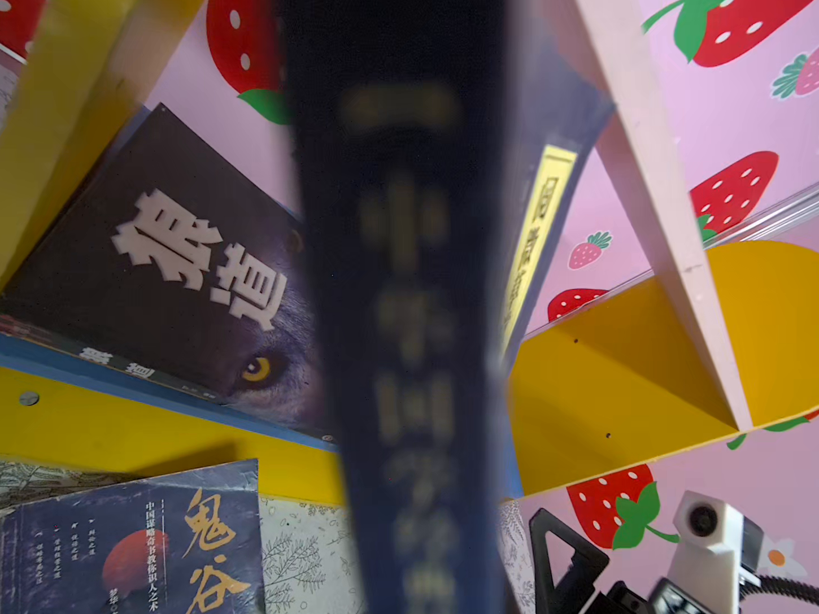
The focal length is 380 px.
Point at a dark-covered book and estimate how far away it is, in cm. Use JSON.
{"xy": [157, 284], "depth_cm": 20.6}
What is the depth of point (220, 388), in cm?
21.4
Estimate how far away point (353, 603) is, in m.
0.40
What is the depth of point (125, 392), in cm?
20.1
